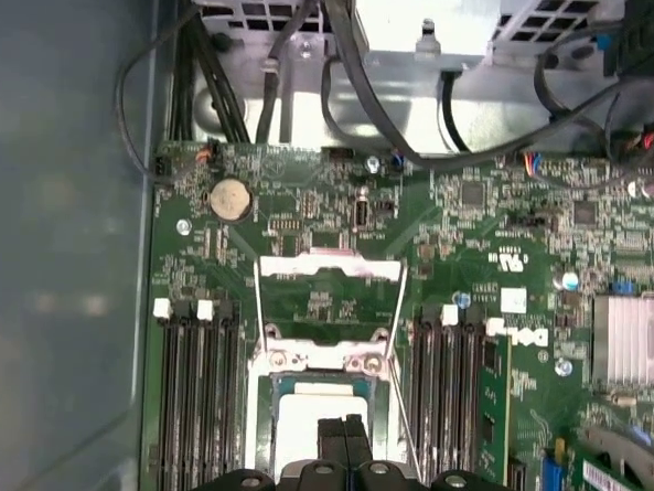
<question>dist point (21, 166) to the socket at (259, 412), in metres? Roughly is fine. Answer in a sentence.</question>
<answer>distance from point (21, 166) to the socket at (259, 412) is roughly 0.15 m</answer>
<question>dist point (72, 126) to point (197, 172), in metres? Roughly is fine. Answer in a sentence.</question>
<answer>distance from point (72, 126) to point (197, 172) is roughly 0.07 m</answer>
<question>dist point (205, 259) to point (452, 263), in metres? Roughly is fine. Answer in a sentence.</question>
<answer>distance from point (205, 259) to point (452, 263) is roughly 0.13 m</answer>
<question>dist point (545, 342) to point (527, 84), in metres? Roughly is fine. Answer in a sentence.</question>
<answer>distance from point (545, 342) to point (527, 84) is roughly 0.14 m</answer>
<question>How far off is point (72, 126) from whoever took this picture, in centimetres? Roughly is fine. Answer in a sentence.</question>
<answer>The distance between the lens and point (72, 126) is 15 cm.</answer>
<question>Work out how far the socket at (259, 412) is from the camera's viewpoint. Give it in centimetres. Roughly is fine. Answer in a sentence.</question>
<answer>The camera is separated from the socket at (259, 412) by 21 cm.</answer>
